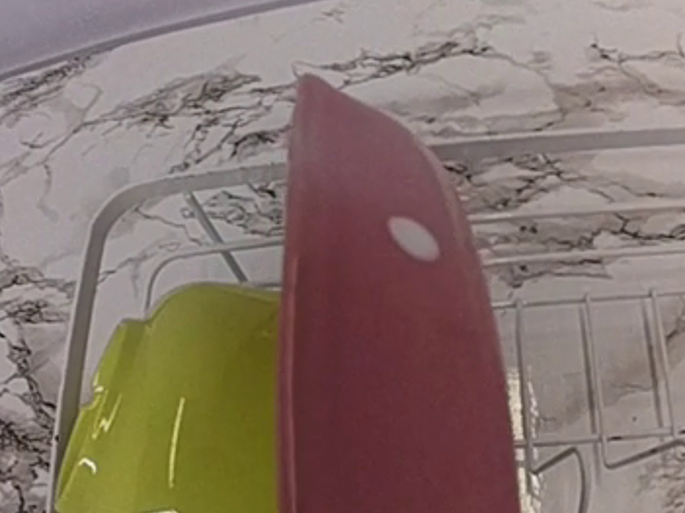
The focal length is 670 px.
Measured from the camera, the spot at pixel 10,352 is 36 cm away.
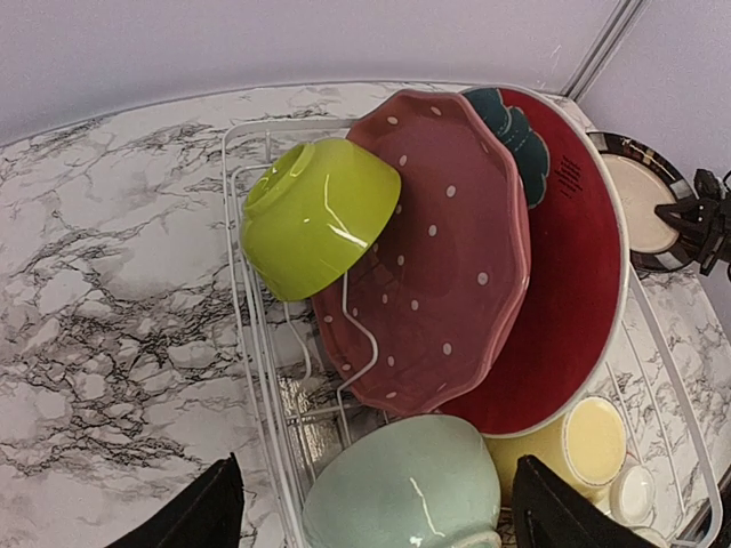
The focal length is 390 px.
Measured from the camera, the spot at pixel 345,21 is 42 cm away.
